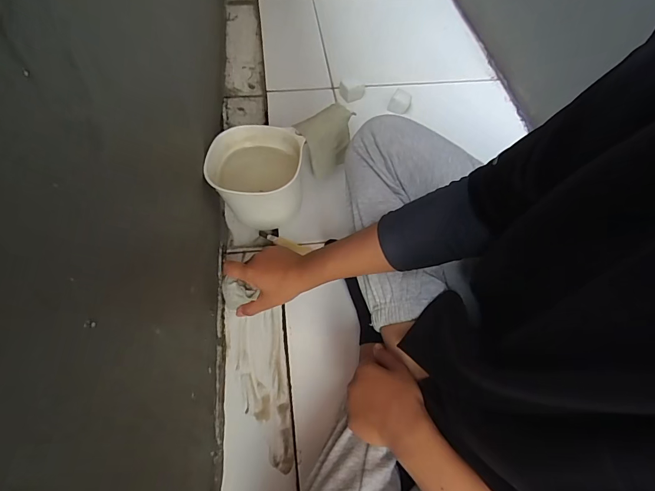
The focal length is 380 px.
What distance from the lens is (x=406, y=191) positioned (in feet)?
1.59

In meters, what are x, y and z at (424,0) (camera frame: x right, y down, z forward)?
(0.274, -0.692, 1.068)

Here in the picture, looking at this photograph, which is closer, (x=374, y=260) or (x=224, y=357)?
(x=374, y=260)

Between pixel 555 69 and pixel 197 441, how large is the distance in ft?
3.40

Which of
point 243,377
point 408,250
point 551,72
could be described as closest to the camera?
point 408,250

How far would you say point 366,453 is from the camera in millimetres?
387

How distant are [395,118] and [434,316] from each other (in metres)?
0.29

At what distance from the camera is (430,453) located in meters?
0.33

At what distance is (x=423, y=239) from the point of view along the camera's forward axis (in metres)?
0.41

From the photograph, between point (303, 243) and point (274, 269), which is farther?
point (303, 243)

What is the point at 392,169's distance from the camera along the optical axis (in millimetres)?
486

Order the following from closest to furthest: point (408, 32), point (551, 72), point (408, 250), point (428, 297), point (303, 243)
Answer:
point (408, 250), point (428, 297), point (303, 243), point (551, 72), point (408, 32)

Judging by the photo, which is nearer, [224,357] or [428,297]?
[428,297]

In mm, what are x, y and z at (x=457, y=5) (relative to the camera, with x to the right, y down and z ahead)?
(385, -709, 1116)

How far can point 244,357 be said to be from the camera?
0.54m

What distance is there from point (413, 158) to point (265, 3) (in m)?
0.83

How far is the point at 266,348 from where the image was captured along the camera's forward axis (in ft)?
1.82

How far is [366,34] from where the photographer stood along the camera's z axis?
110.1cm

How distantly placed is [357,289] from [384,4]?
0.90 metres

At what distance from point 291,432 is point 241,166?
416mm

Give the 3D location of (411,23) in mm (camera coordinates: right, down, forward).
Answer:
(245, -648, 1105)

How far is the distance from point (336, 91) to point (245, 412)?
673 millimetres

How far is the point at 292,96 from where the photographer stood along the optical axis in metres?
0.84
